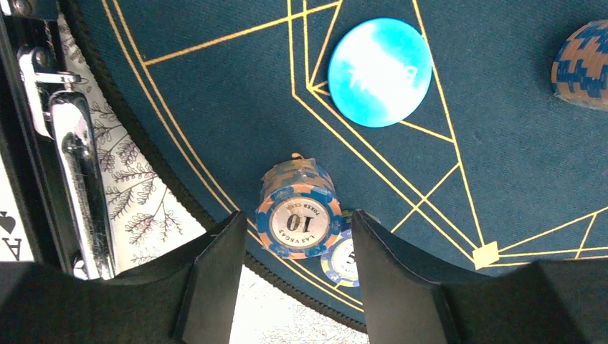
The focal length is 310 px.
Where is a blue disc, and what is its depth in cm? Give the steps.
Location: (381, 66)
Endpoints: (355, 122), (404, 23)
Size in pixels = sqrt((404 - 355)**2 + (122 - 23)**2) = 110 px
True size ~ 4.9 cm
Distance = focal length * true size / size in pixels = 310 * 4.9 / 110 = 13.8 cm
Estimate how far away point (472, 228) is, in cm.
19.0
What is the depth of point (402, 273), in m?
0.076
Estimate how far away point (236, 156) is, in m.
0.163
